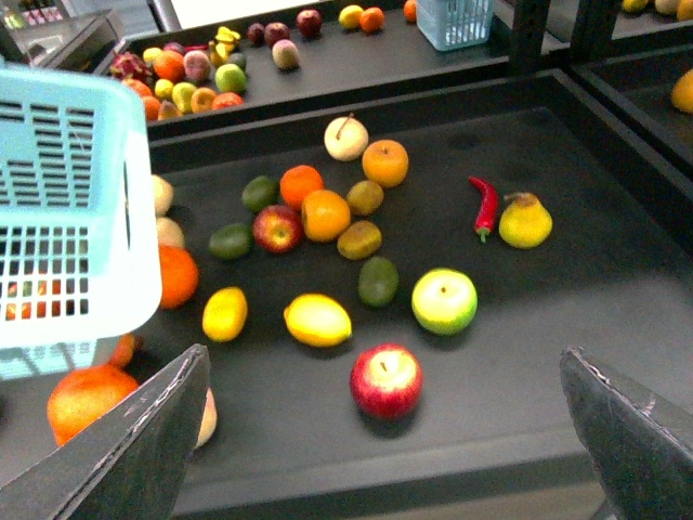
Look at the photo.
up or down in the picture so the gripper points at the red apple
down
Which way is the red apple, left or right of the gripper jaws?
right
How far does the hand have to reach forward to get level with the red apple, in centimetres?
27.1 centimeters
